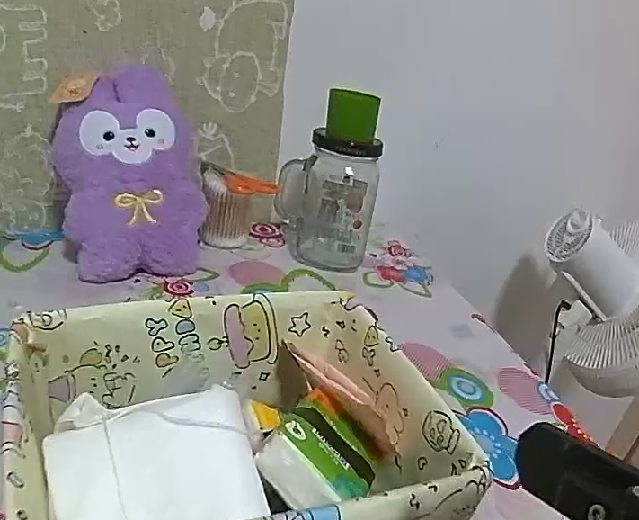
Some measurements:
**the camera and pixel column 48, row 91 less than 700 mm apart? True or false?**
True

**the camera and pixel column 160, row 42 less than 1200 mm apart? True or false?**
True

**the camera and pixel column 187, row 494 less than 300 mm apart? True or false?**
True

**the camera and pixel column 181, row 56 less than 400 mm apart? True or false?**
False

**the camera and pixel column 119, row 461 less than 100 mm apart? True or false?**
False

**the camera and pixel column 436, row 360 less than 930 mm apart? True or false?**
True

